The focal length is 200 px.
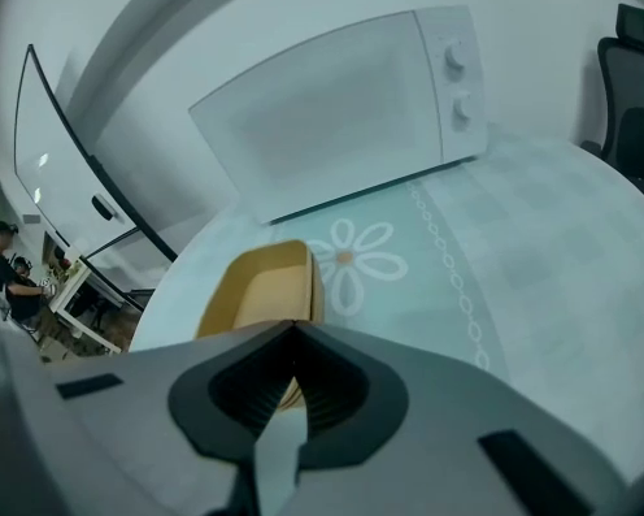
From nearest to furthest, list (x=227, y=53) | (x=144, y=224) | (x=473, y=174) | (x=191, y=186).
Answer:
1. (x=473, y=174)
2. (x=227, y=53)
3. (x=144, y=224)
4. (x=191, y=186)

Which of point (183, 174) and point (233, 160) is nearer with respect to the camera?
point (233, 160)

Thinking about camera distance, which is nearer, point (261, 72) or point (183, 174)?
point (261, 72)

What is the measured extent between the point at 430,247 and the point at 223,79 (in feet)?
2.451

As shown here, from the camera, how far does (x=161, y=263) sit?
1.268 meters

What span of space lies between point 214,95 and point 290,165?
0.156 meters

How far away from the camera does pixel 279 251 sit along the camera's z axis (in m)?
0.230

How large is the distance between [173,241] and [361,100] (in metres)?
1.332

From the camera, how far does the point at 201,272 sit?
14.15 inches

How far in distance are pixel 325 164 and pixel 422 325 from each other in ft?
0.833

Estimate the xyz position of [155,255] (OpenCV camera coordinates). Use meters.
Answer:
(-1.275, 0.021, 1.204)

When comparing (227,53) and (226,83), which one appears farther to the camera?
(227,53)

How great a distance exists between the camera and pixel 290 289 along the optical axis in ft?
0.743

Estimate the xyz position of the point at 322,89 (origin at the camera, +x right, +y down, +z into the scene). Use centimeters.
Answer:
(0.6, -22.2, 20.2)

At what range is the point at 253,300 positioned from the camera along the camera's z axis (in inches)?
8.82

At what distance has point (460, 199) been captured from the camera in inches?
9.85

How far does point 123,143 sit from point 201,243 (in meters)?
0.822

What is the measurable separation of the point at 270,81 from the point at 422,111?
0.727 ft

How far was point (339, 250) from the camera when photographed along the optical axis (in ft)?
0.901

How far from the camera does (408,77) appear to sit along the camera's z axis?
19.0 centimetres

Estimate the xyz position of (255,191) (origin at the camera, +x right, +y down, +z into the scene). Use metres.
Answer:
(-0.117, -0.115, 0.315)

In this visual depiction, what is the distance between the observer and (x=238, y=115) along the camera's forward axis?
0.712ft

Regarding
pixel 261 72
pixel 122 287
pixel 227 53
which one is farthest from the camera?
pixel 122 287
